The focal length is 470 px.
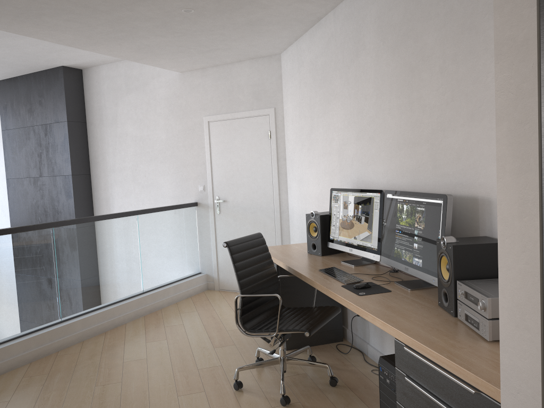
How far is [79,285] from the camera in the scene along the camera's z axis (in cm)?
435

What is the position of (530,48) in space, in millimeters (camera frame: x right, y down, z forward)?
(672, -403, 1222)

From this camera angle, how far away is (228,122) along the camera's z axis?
5.53 m

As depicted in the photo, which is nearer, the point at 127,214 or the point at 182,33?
the point at 182,33

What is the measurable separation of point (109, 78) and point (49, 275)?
130 inches

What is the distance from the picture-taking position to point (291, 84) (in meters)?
4.86

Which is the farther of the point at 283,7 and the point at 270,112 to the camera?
the point at 270,112

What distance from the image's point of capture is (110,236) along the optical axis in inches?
184

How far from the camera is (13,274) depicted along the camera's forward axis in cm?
380

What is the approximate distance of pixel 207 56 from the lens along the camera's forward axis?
5.06m

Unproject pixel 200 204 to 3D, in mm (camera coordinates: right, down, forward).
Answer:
(-885, 3, 5835)

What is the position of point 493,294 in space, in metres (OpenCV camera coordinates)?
(0.86, 0.35, 1.83)

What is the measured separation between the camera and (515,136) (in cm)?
129

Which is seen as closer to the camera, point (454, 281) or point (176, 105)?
point (454, 281)

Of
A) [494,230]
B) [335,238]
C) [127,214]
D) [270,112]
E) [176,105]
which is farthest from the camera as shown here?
[176,105]

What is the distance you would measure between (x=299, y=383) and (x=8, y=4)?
10.8ft

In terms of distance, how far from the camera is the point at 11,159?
23.2 feet

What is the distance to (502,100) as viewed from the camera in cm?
133

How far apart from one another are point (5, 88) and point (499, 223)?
7.49 meters

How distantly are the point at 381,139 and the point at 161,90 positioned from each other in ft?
12.0

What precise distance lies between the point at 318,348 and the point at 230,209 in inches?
91.2

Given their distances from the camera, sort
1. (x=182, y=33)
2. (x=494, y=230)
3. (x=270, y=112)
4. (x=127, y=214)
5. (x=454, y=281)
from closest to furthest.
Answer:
(x=454, y=281), (x=494, y=230), (x=182, y=33), (x=127, y=214), (x=270, y=112)

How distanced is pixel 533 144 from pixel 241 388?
252 cm
